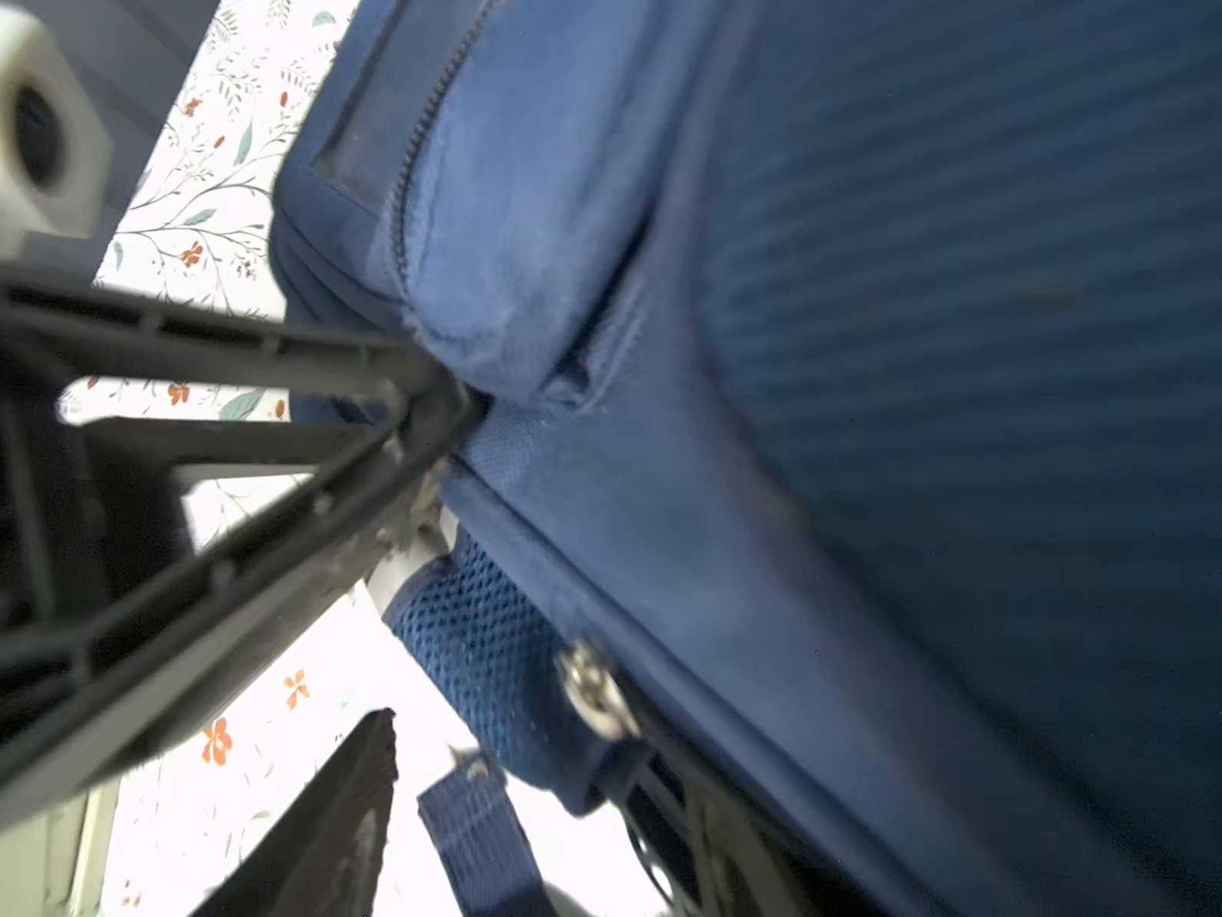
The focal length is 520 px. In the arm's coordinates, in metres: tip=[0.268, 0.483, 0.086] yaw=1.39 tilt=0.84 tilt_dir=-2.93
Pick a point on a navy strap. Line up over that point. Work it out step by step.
Navy strap: at (486, 886)
Where the gripper would land: (631, 688)
Offset right in the picture ≈ -0.041 m
Offset up in the picture ≈ -0.049 m
Picture right, in the arm's axes = (cos(yaw), sin(yaw)) = (cos(1.39), sin(1.39)) = (0.180, 0.984)
Picture up, in the arm's axes = (-sin(yaw), cos(yaw)) = (-0.984, 0.180)
Move = offset right · picture right + offset up · picture up = -0.041 · (0.180, 0.984) + (-0.049) · (-0.984, 0.180) = (0.041, -0.049) m
New position = tip + move = (0.268, 0.483) + (0.041, -0.049) = (0.309, 0.434) m
Length of the move = √(0.041² + (-0.049)²) = 0.064 m
Lined up already (within 0.02 m)? 0.064 ≥ 0.02, so no
